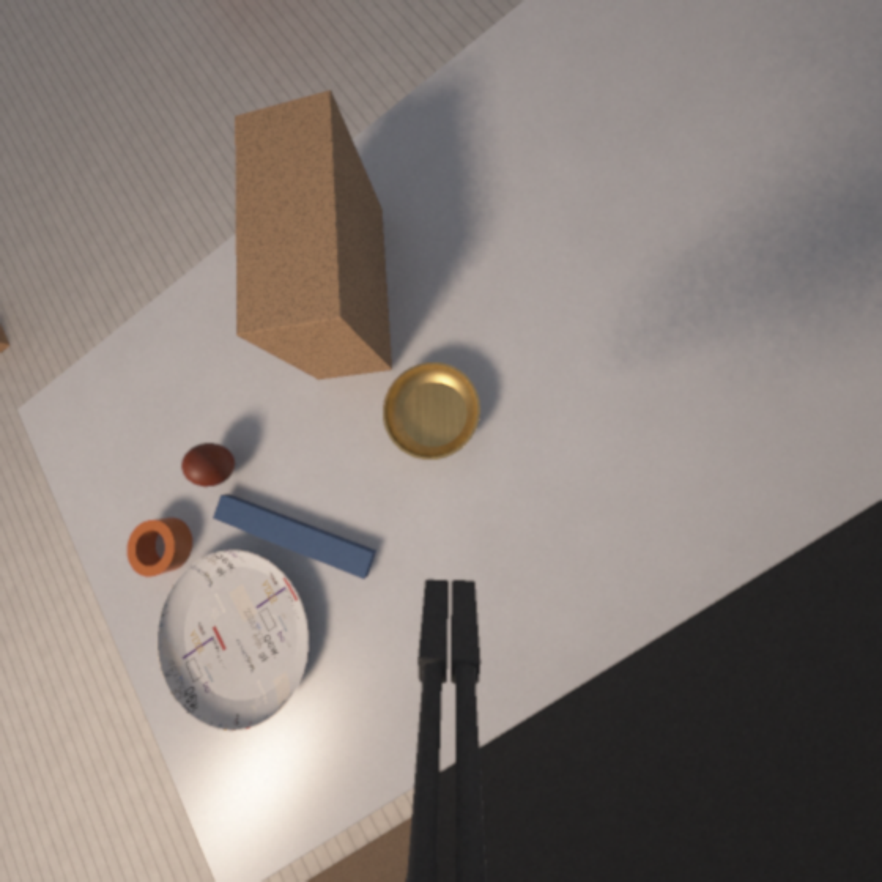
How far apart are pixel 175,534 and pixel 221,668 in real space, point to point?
0.12 metres
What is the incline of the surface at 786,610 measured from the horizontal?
90 deg
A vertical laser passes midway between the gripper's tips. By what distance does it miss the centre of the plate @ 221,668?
0.23 metres
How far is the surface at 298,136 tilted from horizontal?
0 deg
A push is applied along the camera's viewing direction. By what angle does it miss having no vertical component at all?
79 deg
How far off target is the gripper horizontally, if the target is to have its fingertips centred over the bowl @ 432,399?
0.10 metres
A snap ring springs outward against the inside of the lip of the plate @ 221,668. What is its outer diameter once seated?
0.14 metres
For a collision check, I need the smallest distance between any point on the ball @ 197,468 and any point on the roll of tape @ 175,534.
0.05 metres
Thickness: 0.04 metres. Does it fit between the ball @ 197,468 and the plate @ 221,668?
yes
